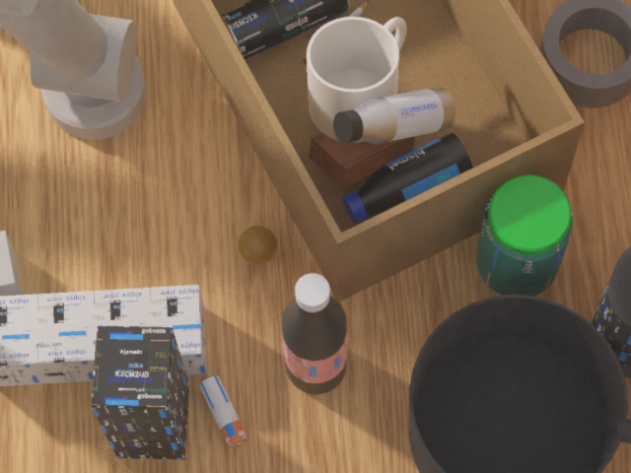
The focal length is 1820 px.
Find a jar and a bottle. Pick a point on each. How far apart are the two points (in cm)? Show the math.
Jar: at (524, 236), depth ≈ 169.9 cm
Bottle: at (315, 337), depth ≈ 164.2 cm
Gap in the image plane ≈ 21.5 cm
Depth gap = 169.9 - 164.2 = 5.7 cm
Distance = √(gap in the image plane² + depth gap²) = √(21.5² + 5.7²) = 22.2 cm
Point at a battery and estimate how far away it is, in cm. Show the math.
Location: (223, 412)
Edge pixels: (207, 378), (239, 445)
Size in the image = √((239 - 207)² + (445 - 378)²) = 74 px
Physical size ≈ 7.3 cm
Distance from the camera = focal length × physical size / size in the image = 1820 × 7.3 / 74 = 179.5 cm
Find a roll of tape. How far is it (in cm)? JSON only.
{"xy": [591, 19], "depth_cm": 190.4}
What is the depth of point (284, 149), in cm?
170.1
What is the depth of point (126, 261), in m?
1.842
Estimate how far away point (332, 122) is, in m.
1.781
